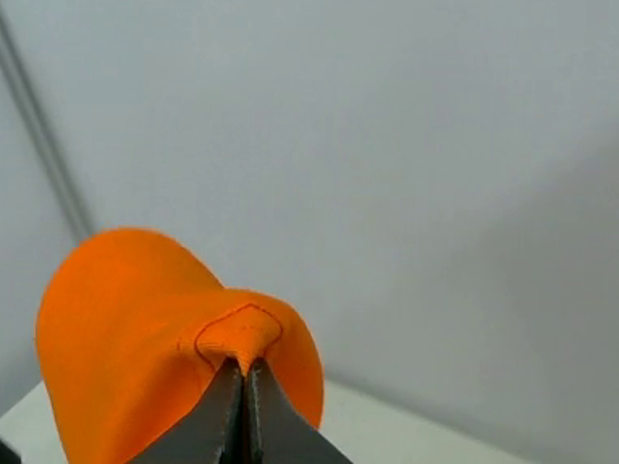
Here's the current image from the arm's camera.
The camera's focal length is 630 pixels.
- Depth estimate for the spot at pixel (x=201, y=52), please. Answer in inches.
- around 28.1 inches
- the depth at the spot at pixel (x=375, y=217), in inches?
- around 27.8 inches
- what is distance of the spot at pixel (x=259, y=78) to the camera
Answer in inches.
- around 27.1 inches
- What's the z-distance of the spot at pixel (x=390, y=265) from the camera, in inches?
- around 28.9 inches
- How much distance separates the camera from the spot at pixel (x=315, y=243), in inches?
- around 30.7 inches
